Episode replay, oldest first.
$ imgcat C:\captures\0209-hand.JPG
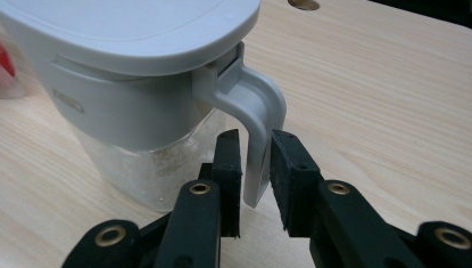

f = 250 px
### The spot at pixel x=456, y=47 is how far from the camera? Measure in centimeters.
I'd say 32.8 centimetres.

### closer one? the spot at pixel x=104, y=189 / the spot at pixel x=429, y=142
Going with the spot at pixel x=104, y=189.

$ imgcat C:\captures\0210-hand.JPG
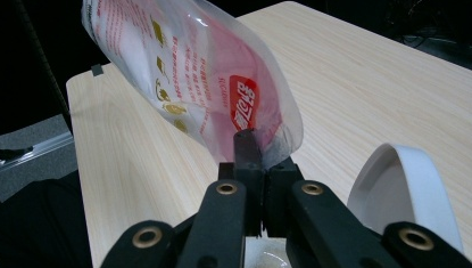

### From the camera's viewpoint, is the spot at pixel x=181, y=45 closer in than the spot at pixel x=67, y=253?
Yes

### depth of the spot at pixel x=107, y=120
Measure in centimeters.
Maybe 40.6 centimetres.

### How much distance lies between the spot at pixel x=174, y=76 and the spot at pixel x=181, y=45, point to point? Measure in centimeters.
I'd say 2.6 centimetres.

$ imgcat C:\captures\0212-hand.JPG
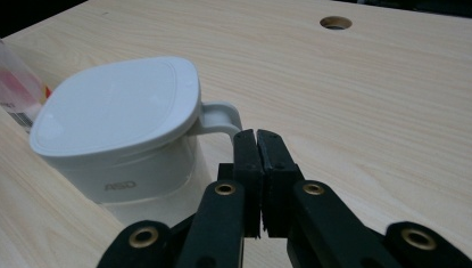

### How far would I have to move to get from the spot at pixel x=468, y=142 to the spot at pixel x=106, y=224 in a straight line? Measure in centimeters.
Roughly 33.4 centimetres.

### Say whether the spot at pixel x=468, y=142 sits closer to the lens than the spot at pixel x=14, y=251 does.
No

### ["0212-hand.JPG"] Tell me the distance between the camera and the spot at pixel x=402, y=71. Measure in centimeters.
I'd say 30.4 centimetres.

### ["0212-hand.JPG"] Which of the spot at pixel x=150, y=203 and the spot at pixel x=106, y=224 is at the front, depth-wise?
The spot at pixel x=150, y=203, it seems.

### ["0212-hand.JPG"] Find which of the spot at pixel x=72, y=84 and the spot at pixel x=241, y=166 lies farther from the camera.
The spot at pixel x=72, y=84 is the more distant one.

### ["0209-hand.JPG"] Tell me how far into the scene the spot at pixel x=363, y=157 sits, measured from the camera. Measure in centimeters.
19.5 centimetres or so.

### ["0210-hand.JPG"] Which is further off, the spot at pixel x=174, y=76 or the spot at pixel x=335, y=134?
the spot at pixel x=335, y=134

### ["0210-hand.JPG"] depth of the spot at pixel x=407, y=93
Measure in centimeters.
Approximately 37.5 centimetres.

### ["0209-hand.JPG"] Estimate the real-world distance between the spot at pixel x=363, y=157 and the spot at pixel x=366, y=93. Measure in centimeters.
About 8.3 centimetres.

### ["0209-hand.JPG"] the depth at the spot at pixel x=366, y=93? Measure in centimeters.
Around 24.6 centimetres.

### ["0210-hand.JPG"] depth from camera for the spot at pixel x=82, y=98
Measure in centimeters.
About 45.9 centimetres from the camera.

